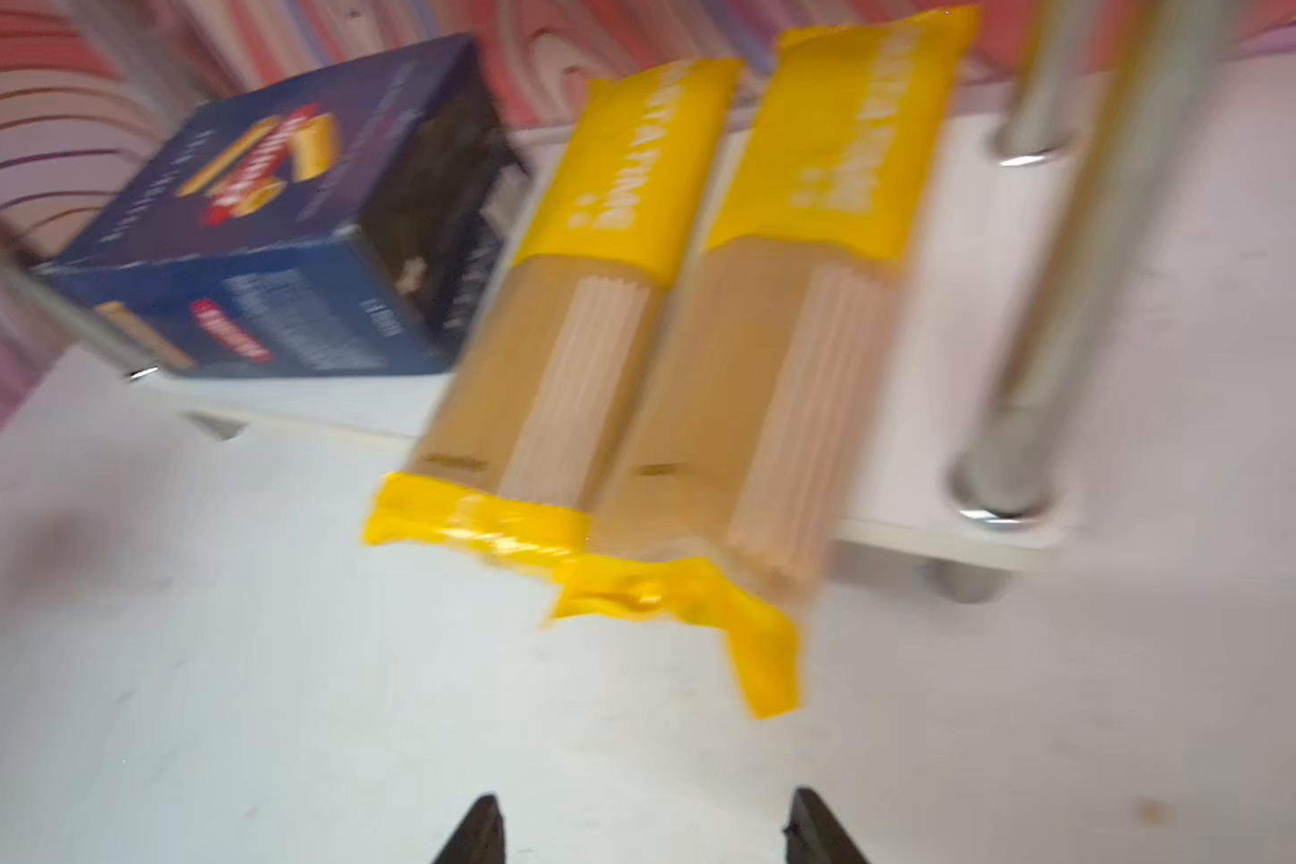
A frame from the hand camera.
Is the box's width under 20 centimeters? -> yes
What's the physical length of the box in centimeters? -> 22.5 centimeters
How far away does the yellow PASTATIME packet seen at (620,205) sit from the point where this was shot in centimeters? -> 26.5 centimeters
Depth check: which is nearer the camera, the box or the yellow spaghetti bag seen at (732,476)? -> the yellow spaghetti bag
